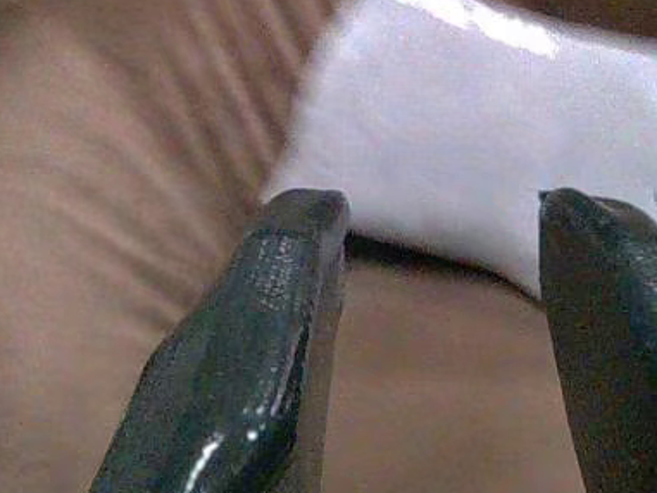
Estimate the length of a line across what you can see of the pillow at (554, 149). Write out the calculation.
True span: about 21.7 cm
Edges: (513, 282), (591, 30)
Apparent span = sqrt((591 - 513)^2 + (282 - 30)^2) = 264 px
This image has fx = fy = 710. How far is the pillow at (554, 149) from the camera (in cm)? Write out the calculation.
Distance from the camera = focal length * true span / apparent span = 710 * 21.7 / 264 = 58.4 cm
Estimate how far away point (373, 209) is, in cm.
59.6
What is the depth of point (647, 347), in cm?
6.4
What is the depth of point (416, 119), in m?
0.57
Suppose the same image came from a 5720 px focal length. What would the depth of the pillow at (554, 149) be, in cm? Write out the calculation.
Distance from the camera = focal length * true span / apparent span = 5720 * 21.7 / 264 = 470.2 cm
